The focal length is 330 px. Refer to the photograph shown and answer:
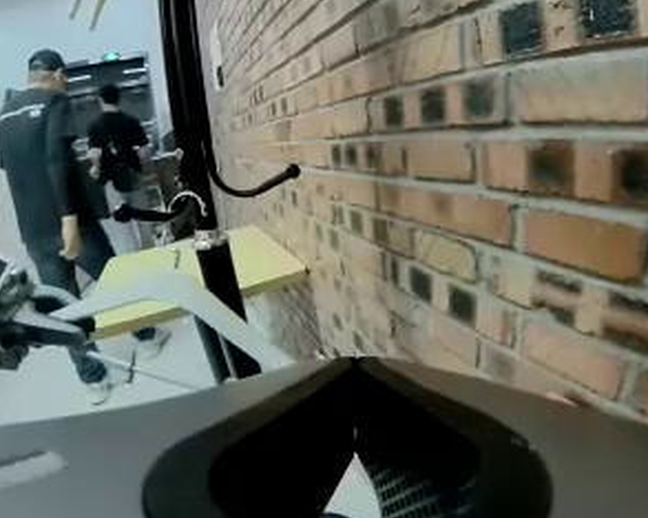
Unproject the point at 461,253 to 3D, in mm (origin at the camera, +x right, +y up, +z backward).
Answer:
(161, 3, -374)

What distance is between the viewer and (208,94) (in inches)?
74.38

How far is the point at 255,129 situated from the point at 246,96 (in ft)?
0.451

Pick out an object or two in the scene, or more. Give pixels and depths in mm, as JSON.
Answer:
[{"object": "brick wall", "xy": [642, 78], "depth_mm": 144}]

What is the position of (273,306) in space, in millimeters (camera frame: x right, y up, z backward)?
(-250, -236, -1663)

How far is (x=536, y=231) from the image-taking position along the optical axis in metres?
0.272

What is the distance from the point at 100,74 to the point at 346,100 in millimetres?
6627

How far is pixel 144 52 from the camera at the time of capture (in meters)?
4.879

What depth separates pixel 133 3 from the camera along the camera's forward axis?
4.379 metres

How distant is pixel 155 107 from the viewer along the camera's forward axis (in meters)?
5.325

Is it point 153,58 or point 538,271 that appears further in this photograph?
point 153,58

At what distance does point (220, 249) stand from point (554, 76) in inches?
17.19

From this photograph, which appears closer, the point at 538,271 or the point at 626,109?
the point at 626,109

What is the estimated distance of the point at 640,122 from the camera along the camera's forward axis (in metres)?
0.158

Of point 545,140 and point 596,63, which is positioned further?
point 545,140

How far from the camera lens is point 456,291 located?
0.403 m

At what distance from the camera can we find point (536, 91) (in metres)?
0.221

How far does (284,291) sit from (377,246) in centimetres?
81.9
